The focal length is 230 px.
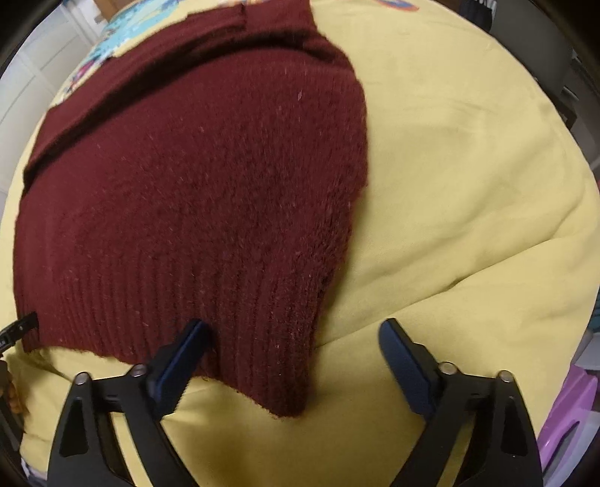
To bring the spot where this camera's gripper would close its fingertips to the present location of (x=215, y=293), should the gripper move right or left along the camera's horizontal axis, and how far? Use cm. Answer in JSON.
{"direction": "left", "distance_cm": 4.0}

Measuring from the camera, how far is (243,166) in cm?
11.0

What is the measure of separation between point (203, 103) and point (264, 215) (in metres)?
0.100

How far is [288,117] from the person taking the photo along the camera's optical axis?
0.110 meters

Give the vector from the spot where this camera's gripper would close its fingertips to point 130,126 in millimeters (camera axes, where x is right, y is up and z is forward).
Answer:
(-139, 144, 3)

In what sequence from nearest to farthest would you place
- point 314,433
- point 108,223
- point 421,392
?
point 421,392 < point 314,433 < point 108,223

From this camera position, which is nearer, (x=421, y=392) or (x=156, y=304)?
(x=421, y=392)

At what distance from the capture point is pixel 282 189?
4.27 inches

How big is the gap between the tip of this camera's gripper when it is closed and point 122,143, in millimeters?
188

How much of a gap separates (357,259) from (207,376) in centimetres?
9.9

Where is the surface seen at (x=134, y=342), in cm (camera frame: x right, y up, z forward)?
(-9.7, -5.2, 10.6)

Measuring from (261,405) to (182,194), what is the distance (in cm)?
11.9

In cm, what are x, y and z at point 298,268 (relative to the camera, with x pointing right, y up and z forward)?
(0.1, -0.6, 10.0)

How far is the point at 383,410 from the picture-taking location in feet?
0.295

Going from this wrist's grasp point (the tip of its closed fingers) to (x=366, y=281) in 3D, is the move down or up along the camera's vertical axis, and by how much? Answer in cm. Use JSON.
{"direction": "up", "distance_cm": 2.4}

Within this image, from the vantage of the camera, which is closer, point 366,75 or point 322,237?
point 322,237

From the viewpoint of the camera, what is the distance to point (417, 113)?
114 mm

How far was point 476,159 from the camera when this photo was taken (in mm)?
103

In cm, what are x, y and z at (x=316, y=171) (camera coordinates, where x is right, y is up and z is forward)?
(1.0, 4.1, 10.7)

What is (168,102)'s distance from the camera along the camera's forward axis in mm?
131

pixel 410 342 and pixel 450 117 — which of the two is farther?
pixel 450 117

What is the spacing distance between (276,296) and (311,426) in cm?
7.2

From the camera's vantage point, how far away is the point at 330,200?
102 mm

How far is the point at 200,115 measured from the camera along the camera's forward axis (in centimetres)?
12.1

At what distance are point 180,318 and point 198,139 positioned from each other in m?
0.102

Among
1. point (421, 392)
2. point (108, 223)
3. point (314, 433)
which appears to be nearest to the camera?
point (421, 392)

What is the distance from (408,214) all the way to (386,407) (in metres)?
0.098
